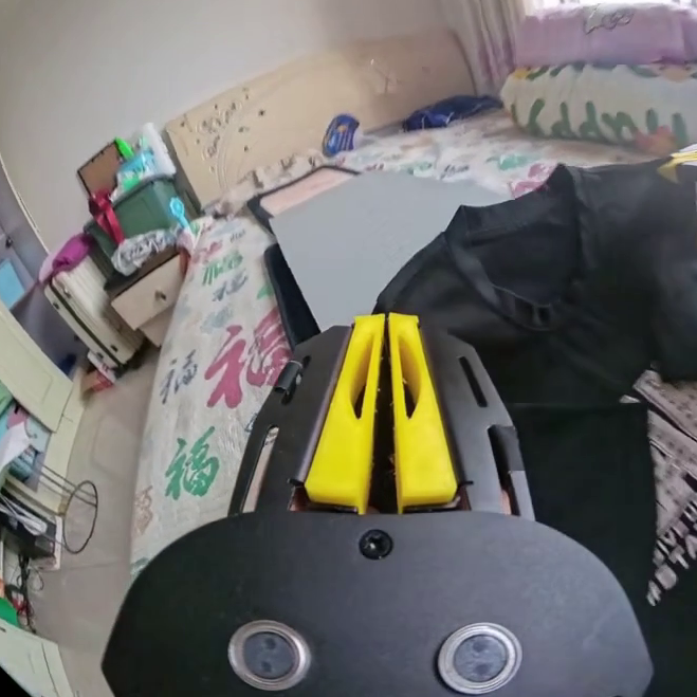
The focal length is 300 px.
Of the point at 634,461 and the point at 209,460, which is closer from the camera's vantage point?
the point at 634,461

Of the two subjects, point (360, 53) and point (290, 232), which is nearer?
point (290, 232)

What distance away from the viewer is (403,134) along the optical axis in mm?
1538

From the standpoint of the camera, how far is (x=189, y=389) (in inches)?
22.13

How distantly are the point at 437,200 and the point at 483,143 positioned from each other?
63.7 centimetres

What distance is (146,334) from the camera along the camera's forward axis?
5.325ft

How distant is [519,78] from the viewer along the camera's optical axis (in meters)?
0.831

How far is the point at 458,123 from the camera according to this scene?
4.570 ft

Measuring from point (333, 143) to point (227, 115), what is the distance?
758 millimetres

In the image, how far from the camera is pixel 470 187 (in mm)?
682

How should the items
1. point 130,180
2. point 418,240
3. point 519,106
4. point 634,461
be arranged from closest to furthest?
point 634,461 < point 418,240 < point 519,106 < point 130,180

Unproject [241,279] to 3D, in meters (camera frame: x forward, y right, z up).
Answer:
(0.834, -0.318, 0.195)

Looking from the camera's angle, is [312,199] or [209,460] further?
[312,199]

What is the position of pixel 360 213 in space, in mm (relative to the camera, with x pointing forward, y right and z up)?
(812, 28, 395)

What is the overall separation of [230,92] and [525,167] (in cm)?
191.5

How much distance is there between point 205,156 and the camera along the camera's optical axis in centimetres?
159.8

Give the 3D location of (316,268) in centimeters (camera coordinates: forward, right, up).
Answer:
(66.2, -7.5, 18.2)

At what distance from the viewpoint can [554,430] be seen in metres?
0.239

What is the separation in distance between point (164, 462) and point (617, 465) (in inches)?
24.65

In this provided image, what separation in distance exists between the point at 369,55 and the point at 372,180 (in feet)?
4.951

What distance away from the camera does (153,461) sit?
468mm

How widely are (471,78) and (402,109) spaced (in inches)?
28.63

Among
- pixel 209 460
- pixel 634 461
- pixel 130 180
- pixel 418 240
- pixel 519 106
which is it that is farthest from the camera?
pixel 130 180
